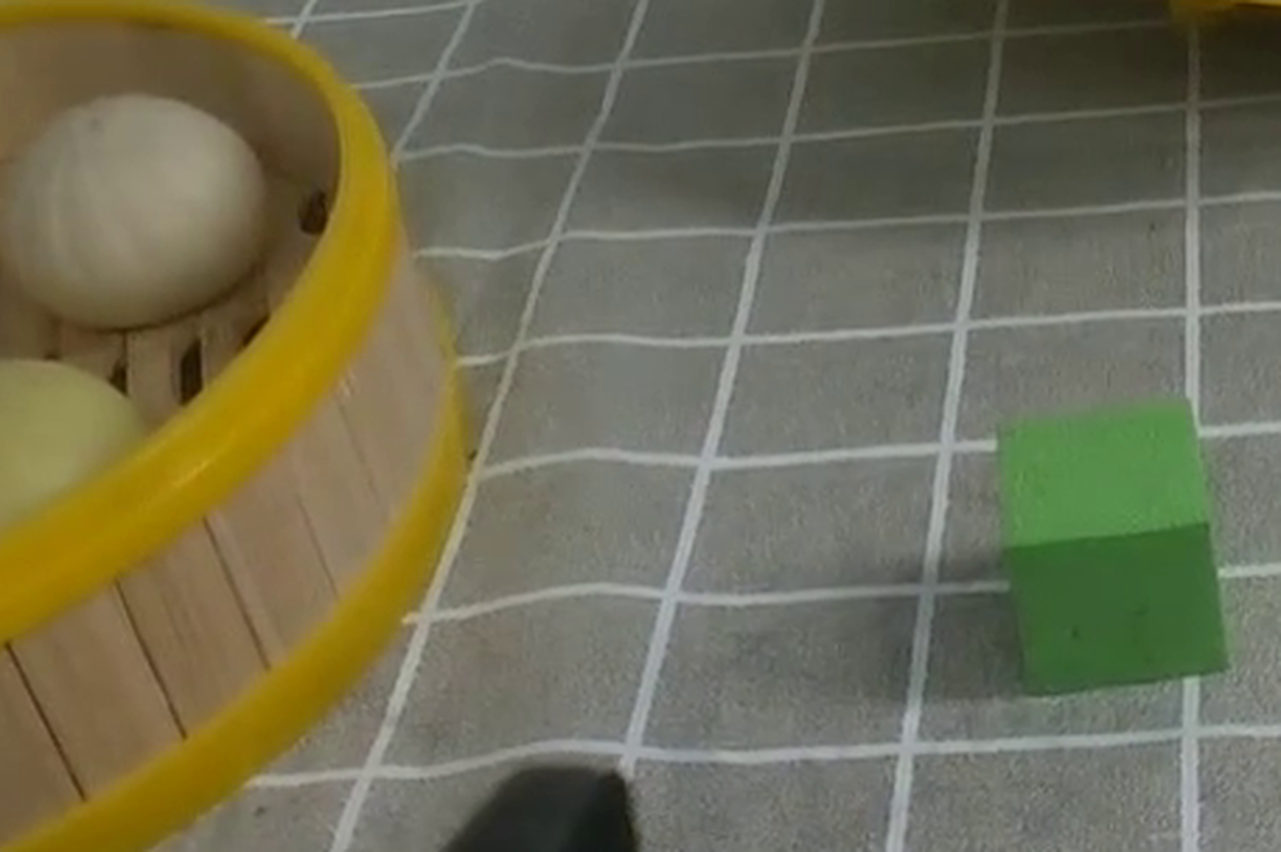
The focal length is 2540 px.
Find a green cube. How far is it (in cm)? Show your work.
Position in the image: (1108, 503)
Edge pixels: (1093, 411), (1126, 681)
Size in pixels = √((1126 − 1093)² + (681 − 411)²) = 272 px
True size ≈ 4.6 cm
Depth = focal length × true size / size in pixels = 2540 × 4.6 / 272 = 43.0 cm
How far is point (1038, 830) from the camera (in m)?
0.409
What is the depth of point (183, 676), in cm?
42.9
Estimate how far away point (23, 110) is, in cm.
57.2
